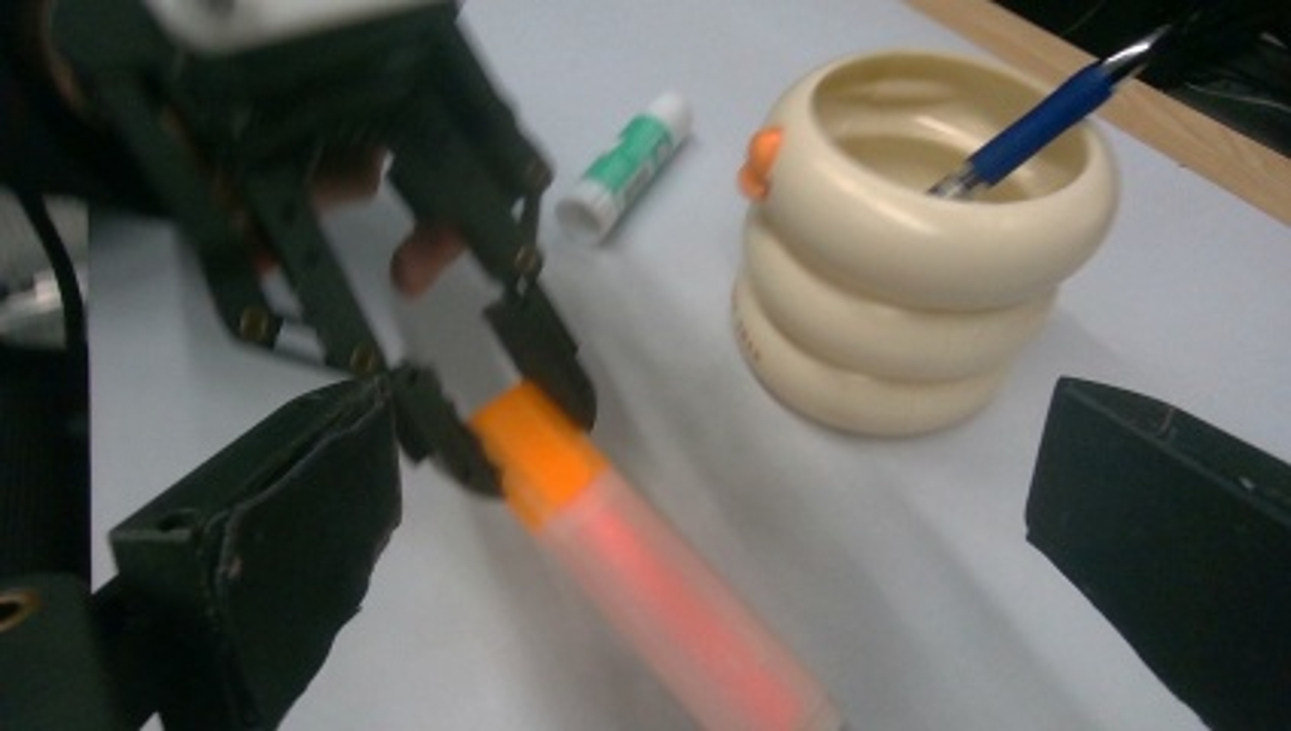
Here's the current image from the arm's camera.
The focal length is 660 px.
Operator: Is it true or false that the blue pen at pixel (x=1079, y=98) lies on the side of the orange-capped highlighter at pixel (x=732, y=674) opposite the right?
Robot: false
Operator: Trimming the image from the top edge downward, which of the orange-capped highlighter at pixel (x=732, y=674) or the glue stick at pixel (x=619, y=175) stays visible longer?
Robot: the orange-capped highlighter
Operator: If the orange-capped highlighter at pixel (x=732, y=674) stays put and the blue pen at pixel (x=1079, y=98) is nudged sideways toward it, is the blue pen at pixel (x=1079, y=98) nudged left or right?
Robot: left
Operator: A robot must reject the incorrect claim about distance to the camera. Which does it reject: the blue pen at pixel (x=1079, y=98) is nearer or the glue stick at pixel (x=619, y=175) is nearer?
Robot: the glue stick is nearer
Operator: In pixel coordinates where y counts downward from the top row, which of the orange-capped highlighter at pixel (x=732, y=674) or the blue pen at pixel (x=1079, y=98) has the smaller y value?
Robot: the blue pen
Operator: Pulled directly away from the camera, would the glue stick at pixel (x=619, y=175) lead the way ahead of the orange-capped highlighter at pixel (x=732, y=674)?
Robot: yes
